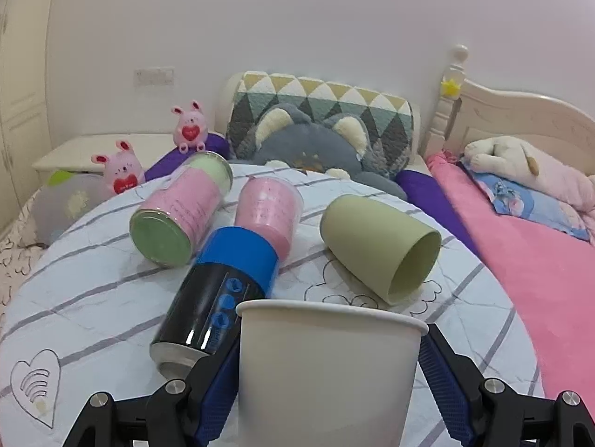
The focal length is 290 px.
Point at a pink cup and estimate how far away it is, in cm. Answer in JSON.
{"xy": [269, 213], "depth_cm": 24.6}
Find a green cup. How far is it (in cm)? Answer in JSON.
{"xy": [381, 245], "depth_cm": 23.0}
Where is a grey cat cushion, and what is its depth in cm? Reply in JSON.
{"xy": [311, 143], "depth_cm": 83.6}
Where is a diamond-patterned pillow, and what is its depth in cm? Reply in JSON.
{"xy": [325, 96], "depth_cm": 92.3}
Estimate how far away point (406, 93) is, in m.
1.019
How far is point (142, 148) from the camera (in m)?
1.002
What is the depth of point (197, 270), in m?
0.172
